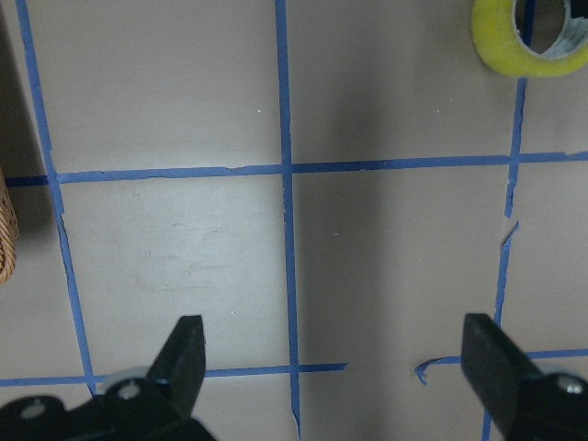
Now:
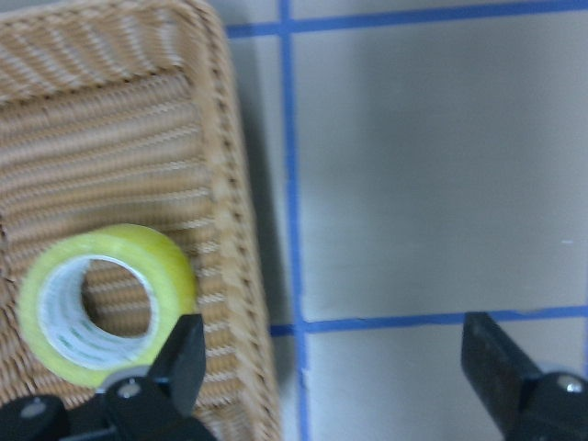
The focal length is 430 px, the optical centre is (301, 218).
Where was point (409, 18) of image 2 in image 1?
out of view
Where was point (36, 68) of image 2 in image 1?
out of view
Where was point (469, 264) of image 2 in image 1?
[188, 127]
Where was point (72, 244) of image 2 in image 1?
out of view
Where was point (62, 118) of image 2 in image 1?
out of view
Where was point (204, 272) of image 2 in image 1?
out of view
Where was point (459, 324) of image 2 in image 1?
[185, 178]
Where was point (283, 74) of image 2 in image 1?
out of view
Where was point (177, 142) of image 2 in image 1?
out of view
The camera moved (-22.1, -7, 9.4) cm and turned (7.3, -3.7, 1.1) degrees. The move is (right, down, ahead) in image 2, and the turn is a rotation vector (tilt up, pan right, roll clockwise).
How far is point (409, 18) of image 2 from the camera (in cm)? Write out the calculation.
Same point in image 1: out of view, so can't triangulate
Depth: about 32.1 cm
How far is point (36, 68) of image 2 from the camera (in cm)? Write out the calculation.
Same point in image 1: out of view, so can't triangulate
Depth: about 29.0 cm
